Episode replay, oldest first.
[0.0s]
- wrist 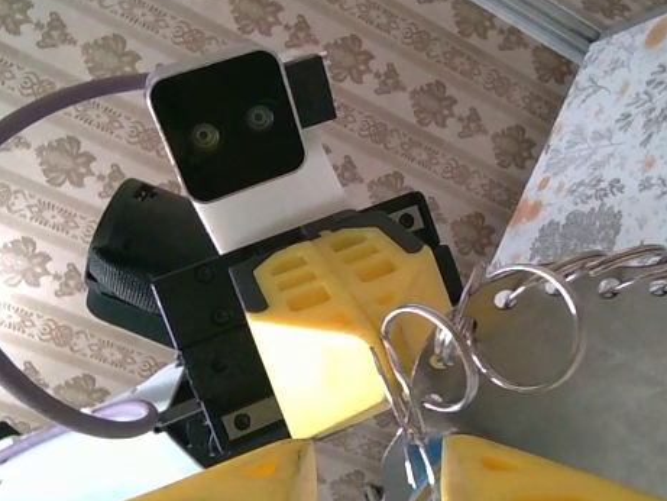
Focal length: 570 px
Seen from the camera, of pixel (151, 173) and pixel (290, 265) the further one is pixel (151, 173).
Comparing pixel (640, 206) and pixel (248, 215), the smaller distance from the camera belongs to pixel (248, 215).
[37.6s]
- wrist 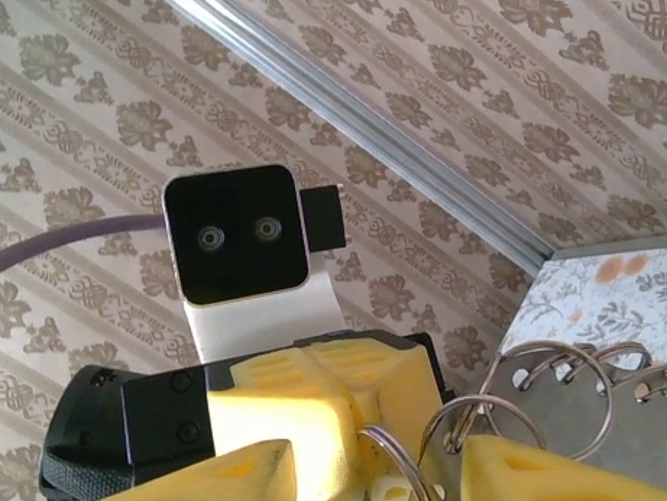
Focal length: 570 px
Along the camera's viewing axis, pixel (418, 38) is 597 millimeters out.
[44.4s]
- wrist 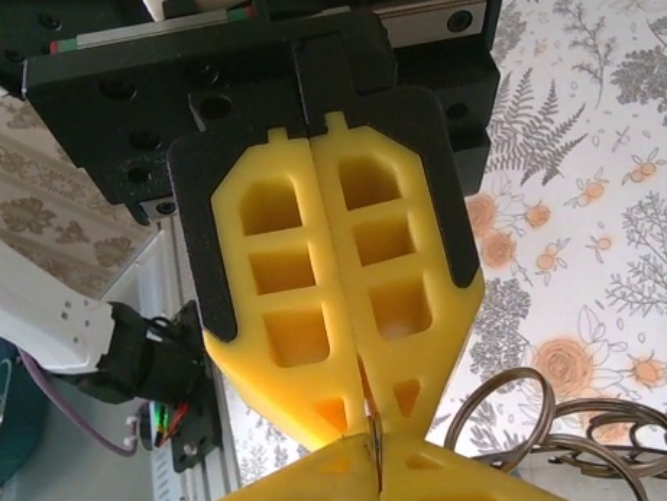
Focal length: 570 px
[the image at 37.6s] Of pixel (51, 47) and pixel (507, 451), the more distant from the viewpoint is pixel (51, 47).
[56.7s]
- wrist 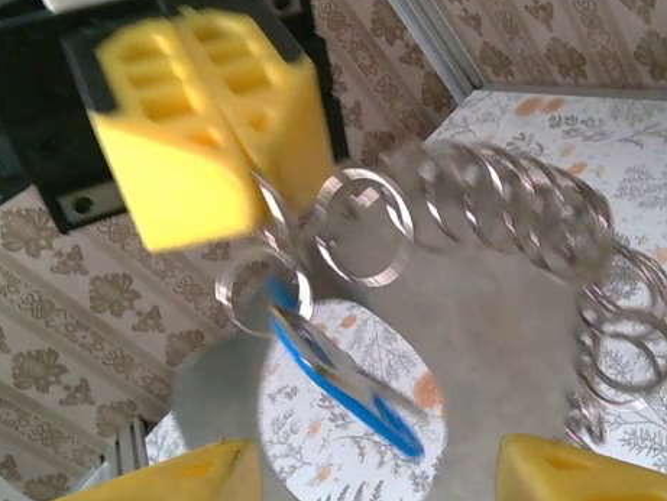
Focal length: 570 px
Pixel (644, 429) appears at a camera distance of 365 millimeters.
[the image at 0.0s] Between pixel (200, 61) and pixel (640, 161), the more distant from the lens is pixel (640, 161).
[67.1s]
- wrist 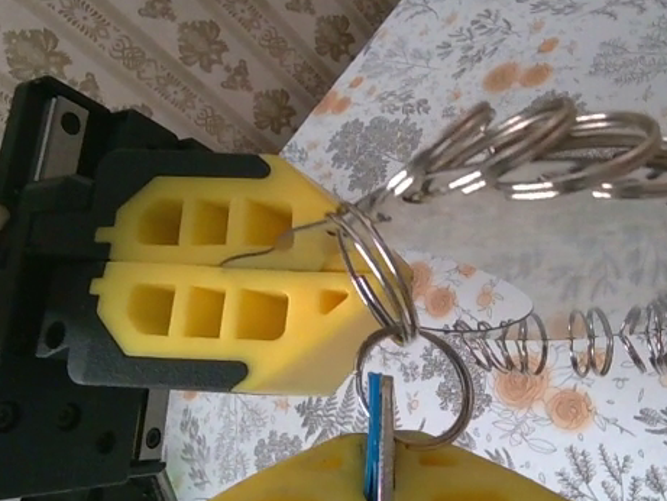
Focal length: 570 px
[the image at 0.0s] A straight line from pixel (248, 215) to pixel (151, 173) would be 607 millimeters long.
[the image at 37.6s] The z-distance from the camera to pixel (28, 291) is 702 millimeters.
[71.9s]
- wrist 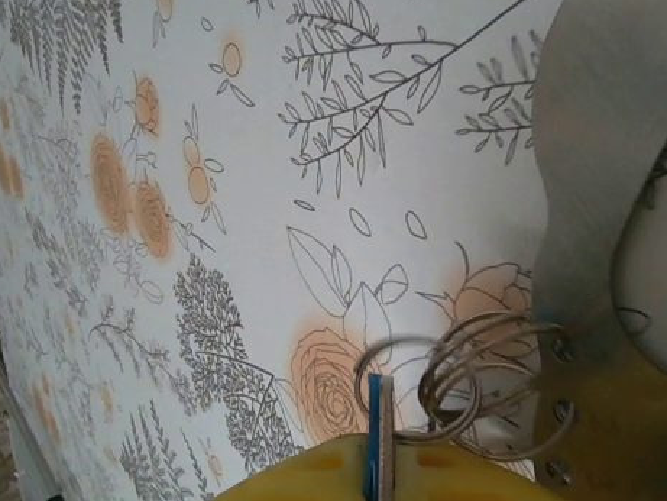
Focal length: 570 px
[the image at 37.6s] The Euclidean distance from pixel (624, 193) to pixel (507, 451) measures 624 millimeters.
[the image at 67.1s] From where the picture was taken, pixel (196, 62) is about 764 millimeters away.
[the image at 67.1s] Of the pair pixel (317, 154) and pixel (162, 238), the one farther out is pixel (317, 154).
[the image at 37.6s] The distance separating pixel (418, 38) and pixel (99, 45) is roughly 421 millimeters.
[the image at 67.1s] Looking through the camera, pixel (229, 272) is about 120 millimeters away.
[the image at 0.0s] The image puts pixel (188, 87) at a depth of 174 millimeters.
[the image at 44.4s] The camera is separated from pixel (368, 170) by 105 millimeters.
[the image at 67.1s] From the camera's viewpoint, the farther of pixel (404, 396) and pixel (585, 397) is pixel (404, 396).
